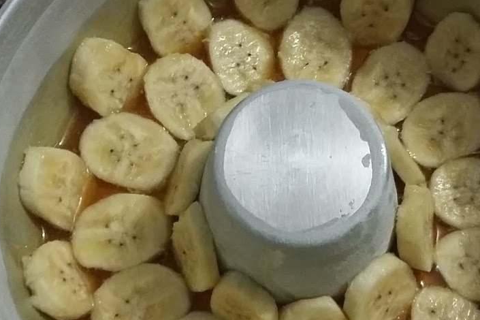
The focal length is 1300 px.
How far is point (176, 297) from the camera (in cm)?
45.3
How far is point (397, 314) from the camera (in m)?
0.46
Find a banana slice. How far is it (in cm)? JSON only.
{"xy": [129, 152], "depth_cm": 47.0}
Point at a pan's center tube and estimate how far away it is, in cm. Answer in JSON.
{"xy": [300, 190], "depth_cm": 42.6}
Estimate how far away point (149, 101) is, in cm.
47.6
